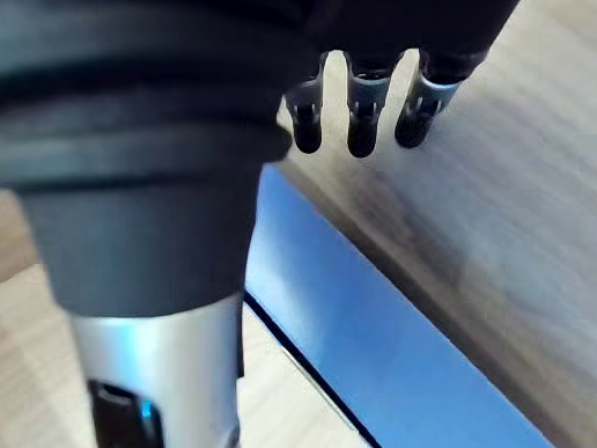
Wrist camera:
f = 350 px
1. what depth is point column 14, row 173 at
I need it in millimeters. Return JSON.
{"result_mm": 47}
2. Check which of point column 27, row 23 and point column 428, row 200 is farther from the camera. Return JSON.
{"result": "point column 428, row 200"}
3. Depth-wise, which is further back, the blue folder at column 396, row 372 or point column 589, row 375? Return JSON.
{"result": "point column 589, row 375"}
